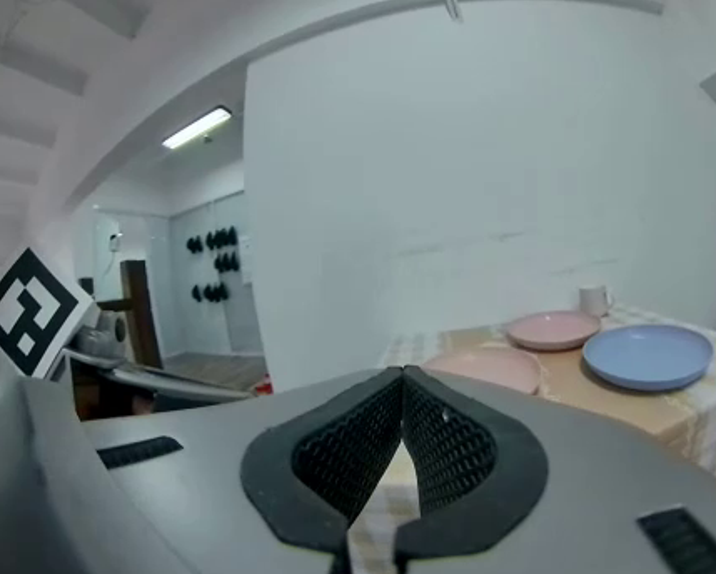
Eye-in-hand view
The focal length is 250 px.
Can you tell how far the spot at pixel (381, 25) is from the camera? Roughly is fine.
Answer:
About 29 inches from the camera.
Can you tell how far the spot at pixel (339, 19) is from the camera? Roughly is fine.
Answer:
About 30 inches from the camera.
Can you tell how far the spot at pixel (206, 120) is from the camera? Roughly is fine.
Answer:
About 93 inches from the camera.
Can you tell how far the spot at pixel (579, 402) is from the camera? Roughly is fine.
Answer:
About 11 inches from the camera.
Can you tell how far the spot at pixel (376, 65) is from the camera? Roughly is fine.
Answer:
About 31 inches from the camera.
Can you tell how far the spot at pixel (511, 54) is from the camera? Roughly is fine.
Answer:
About 24 inches from the camera.
